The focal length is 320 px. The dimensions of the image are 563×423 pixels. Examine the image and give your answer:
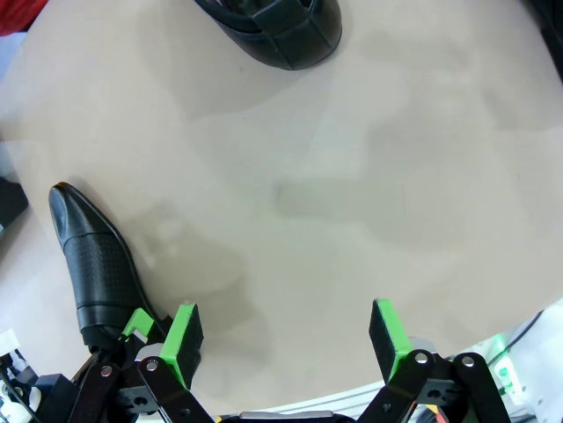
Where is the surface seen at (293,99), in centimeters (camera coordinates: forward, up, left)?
(23.8, 9.3, -0.9)

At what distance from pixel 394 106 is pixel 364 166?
0.176 ft

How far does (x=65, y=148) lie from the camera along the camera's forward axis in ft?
1.008

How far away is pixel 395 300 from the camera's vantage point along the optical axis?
274 mm

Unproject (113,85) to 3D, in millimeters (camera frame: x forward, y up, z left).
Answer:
(268, 132, 167)

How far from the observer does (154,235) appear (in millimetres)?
312

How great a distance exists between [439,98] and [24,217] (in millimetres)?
540

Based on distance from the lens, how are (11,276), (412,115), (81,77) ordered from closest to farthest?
(412,115)
(81,77)
(11,276)

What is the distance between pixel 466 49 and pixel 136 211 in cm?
33.8

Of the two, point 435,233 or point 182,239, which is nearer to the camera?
point 435,233

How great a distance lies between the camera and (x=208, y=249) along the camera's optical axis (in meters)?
0.302

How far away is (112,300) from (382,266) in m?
0.258

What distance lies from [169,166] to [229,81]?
97mm

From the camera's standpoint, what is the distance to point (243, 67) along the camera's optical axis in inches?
9.36

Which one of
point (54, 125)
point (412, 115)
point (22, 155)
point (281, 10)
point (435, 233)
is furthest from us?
point (22, 155)

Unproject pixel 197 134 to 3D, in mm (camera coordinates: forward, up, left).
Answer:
(266, 73, 74)

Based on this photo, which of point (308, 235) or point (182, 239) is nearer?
point (308, 235)

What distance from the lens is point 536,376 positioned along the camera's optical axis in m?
0.300

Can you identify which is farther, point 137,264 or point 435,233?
point 137,264

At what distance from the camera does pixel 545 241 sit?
0.220 m

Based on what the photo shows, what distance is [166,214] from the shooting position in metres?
0.300

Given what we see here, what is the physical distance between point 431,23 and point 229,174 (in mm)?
210

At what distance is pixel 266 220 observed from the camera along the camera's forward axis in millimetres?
277
